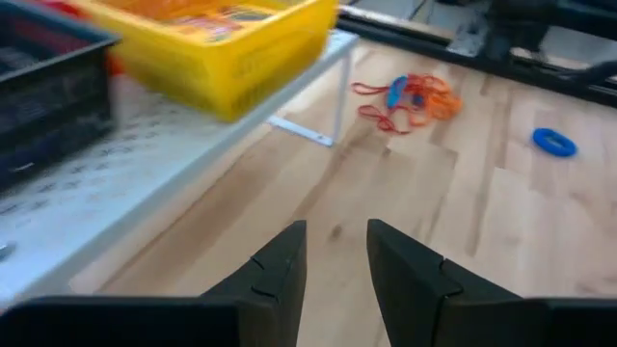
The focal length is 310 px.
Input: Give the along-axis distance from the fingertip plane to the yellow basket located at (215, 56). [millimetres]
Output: I'd say 69 millimetres.
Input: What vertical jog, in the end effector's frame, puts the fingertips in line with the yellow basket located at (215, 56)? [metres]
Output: Go 0.059 metres up.
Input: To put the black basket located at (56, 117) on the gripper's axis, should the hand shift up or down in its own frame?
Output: It's up in the gripper's frame.
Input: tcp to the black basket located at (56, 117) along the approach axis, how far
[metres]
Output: Estimated 0.048 metres.
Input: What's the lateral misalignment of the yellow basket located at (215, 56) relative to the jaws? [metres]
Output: Looks like 0.058 metres left.
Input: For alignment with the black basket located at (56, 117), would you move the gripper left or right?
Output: The black basket located at (56, 117)? left.
